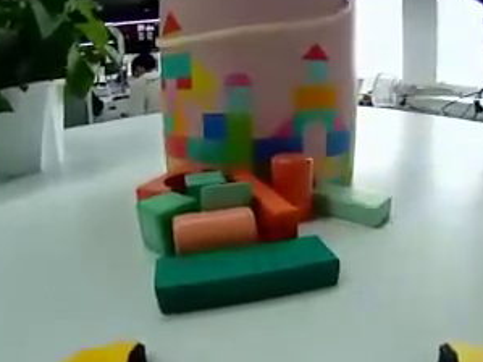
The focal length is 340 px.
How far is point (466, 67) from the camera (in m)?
3.614
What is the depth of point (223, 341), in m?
0.133
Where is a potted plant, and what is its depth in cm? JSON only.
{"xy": [12, 75], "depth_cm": 32.0}
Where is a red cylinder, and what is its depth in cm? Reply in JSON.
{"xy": [294, 183], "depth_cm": 23.2}
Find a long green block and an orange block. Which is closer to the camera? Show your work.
Long green block: pixel (246, 273), depth: about 15.6 cm
Orange block: pixel (215, 230), depth: about 17.9 cm
Compare the depths: 15.6 < 17.9
Answer: long green block
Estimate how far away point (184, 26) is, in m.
0.238
